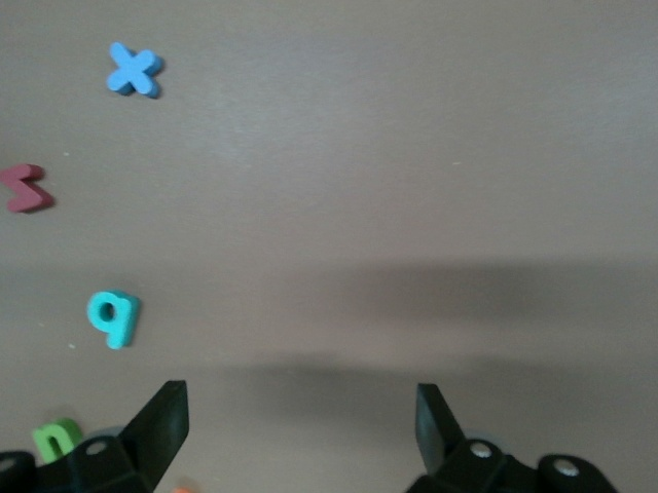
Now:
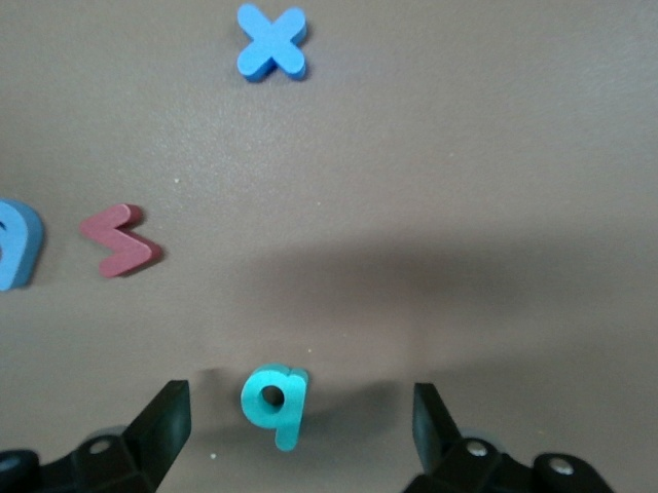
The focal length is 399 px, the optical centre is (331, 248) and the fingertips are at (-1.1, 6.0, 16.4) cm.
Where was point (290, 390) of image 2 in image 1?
[120, 307]
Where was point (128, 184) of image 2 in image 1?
[30, 151]
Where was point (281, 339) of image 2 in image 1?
[125, 274]
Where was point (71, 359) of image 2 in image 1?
out of view
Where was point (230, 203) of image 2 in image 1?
[102, 175]
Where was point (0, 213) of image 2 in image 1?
out of view
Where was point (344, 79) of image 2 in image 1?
[185, 101]
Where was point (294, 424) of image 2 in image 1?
[119, 331]
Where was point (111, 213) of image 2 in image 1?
[17, 169]
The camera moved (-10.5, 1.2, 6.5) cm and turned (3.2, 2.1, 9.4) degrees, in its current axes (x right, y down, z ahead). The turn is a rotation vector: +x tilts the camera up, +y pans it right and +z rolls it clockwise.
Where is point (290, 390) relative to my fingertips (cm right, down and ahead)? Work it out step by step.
In image 1: (120, 307)
Lens distortion: small
Corrected for the turn = (120, 307) rotated by (-3.2, -2.1, -9.4) degrees = (113, 367)
Shift in x = 113 − 290 = -177 px
Pixels from centre = 113 − 331 = -218 px
Depth = (focal length × move right − pixels from centre × move ahead) / shift = (399 × (-10.5) − (-218) × 6.5) / (-177) = (-4189.5 − (-1417)) / (-177) = -2772.5 / (-177) = 15.7 cm
Right of the camera = (x − centre x) × depth / focal length = (290 − 331) × 15.7 / 399 = -1.6 cm
Down from the camera = (y − centre y) × depth / focal length = (390 − 248) × 15.7 / 399 = 5.6 cm
Offset = (right, down, depth) − fingertips = (-1.6, 5.6, 15.7) − (-1.1, 6.0, 16.4) = (-0.5, -0.4, -0.7) cm
Would closing now pinch that exact spot? yes
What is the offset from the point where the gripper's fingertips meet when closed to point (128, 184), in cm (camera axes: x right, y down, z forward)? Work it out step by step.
In image 1: (30, 151)
Lens distortion: small
Corrected for the turn = (30, 151) rotated by (-3.2, -2.1, -9.4) degrees = (-1, 224)
Shift in x = -1 − 128 = -129 px
Pixels from centre = -1 − 331 = -332 px
Depth = (focal length × move right − pixels from centre × move ahead) / shift = (399 × (-10.5) − (-332) × 6.5) / (-129) = (-4189.5 − (-2158)) / (-129) = -2031.5 / (-129) = 15.7 cm
Right of the camera = (x − centre x) × depth / focal length = (128 − 331) × 15.7 / 399 = -8.0 cm
Down from the camera = (y − centre y) × depth / focal length = (184 − 248) × 15.7 / 399 = -2.5 cm
Offset = (right, down, depth) − fingertips = (-8.0, -2.5, 15.7) − (-1.1, 6.0, 16.4) = (-6.9, -8.5, -0.7) cm
Would closing now pinch that exact spot? no
